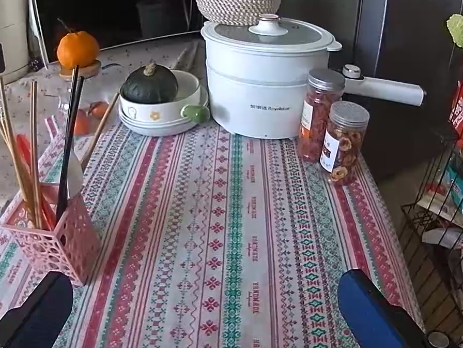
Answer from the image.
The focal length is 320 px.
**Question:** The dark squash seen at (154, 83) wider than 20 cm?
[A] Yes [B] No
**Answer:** B

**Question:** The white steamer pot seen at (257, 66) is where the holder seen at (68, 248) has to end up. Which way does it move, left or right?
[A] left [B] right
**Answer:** B

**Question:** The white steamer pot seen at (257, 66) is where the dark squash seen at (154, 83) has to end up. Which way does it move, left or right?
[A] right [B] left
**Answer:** A

